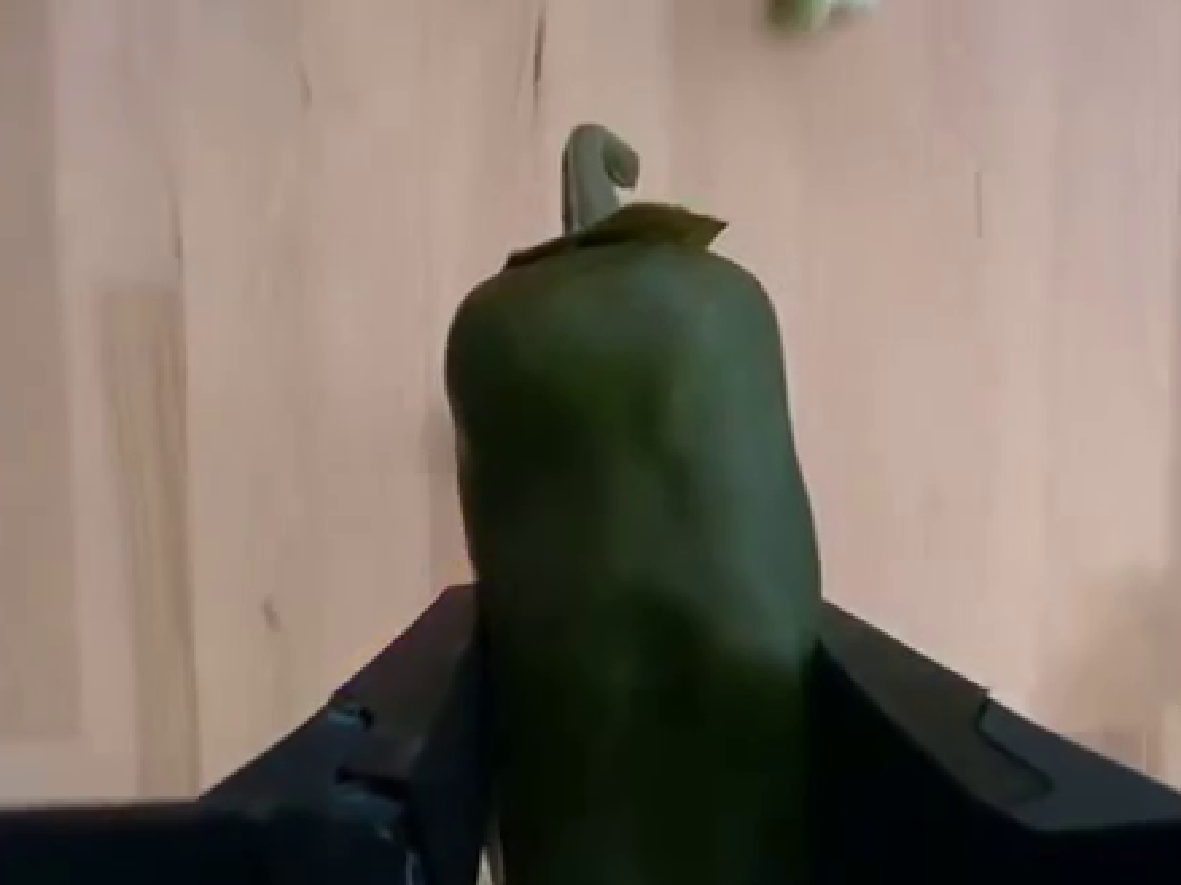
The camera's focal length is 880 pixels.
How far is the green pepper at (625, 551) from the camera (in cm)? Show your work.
True size ≈ 3.5 cm
Endpoints: (475, 566), (812, 534)
Size in pixels = √((812 - 475)² + (566 - 534)²) = 339 px
Distance = focal length × true size / size in pixels = 880 × 3.5 / 339 = 9.1 cm
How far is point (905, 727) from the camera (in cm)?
7.1
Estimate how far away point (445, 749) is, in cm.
7.2
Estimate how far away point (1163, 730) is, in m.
0.337
